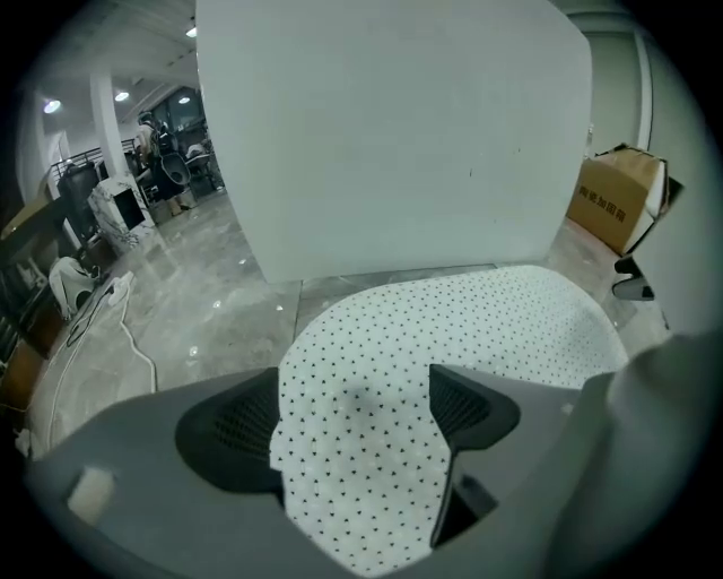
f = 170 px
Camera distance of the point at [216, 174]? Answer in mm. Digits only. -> 2610
